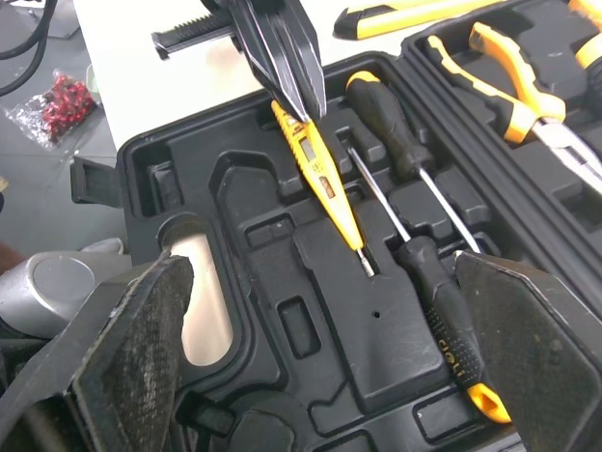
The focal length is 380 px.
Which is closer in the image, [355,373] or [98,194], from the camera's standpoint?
[355,373]

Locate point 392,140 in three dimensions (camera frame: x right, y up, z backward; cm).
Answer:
(5.3, 5.0, -22.2)

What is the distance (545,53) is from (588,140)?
0.072 m

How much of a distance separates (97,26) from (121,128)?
0.536ft

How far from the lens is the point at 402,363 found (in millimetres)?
166

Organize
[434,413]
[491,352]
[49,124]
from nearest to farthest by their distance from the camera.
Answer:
1. [491,352]
2. [434,413]
3. [49,124]

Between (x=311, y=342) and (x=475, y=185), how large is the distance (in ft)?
0.390

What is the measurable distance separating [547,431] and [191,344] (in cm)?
16.4

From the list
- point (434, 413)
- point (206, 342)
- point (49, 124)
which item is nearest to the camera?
point (434, 413)

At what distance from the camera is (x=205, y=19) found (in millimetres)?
198

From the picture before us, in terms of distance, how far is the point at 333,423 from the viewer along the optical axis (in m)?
0.163

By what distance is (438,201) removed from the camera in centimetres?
20.2

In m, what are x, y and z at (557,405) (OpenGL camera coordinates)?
(0.043, -0.030, -0.063)

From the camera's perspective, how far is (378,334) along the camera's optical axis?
17.3 centimetres

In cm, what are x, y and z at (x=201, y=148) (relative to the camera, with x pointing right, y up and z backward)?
(-6.4, 5.0, -24.3)

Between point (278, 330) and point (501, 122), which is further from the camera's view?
point (501, 122)

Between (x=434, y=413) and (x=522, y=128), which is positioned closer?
(x=434, y=413)

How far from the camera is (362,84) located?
0.241m

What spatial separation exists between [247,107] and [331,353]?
6.53 inches

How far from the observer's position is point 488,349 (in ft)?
0.282

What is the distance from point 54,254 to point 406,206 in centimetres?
34.7

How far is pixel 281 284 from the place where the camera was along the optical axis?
0.648 ft

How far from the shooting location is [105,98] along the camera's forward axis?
310mm
